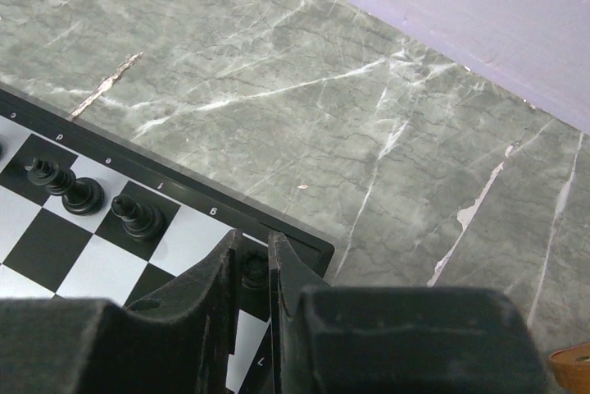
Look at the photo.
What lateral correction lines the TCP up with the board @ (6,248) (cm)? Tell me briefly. The side-to-side move that centers the gripper on the board @ (6,248) is 12.3 centimetres left.
